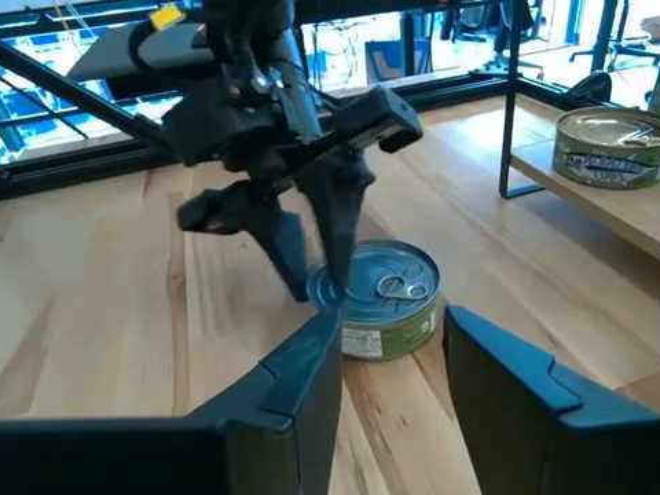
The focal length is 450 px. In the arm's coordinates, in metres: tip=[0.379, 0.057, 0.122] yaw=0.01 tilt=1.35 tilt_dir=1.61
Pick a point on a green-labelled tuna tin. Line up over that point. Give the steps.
Green-labelled tuna tin: at (615, 142)
Going straight down, the gripper lands: below the image
Error right in the image ~ 0.169 m
Error up in the image ~ 0.229 m
Image right, in the arm's axes = (cos(yaw), sin(yaw)) = (cos(0.01), sin(0.01)) = (1.000, 0.010)
Image up, in the arm's axes = (-sin(yaw), cos(yaw)) = (-0.010, 1.000)
Move = error right * image right + error up * image up = 0.169 * (1.000, 0.010) + 0.229 * (-0.010, 1.000) = (0.167, 0.231) m
Target = tip + move = (0.379, 0.057) + (0.167, 0.231) = (0.546, 0.288) m
Distance to move = sqrt(0.167**2 + 0.231**2) = 0.285 m
Lined up before the move (within 0.02 m)? 0.285 >= 0.02, so no
